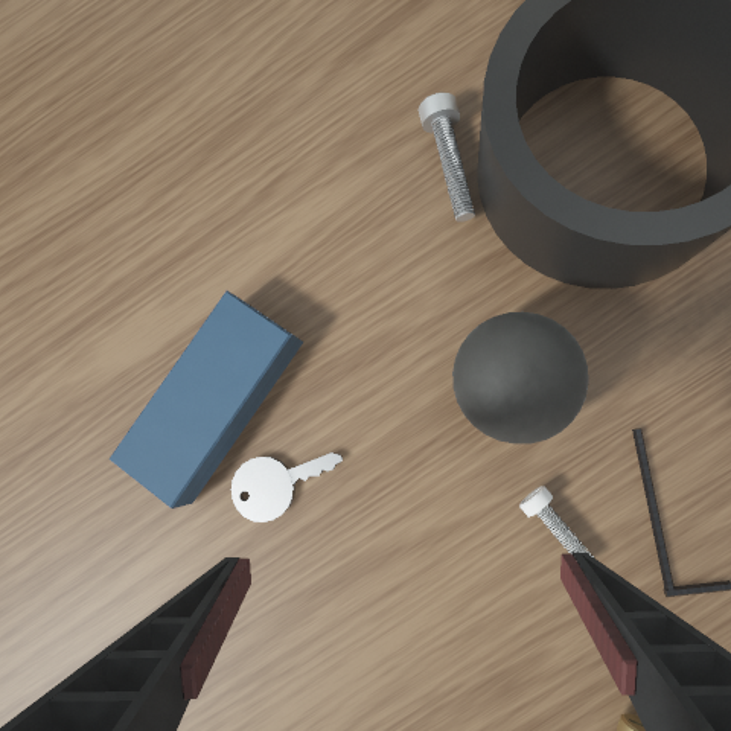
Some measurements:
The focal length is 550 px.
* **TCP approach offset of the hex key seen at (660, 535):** 6.4 cm.
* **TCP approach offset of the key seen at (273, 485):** 8.2 cm.
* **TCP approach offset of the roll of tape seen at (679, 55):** 9.6 cm.
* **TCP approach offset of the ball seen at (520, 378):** 4.5 cm.
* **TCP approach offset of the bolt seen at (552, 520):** 6.5 cm.
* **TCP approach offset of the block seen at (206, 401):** 8.0 cm.
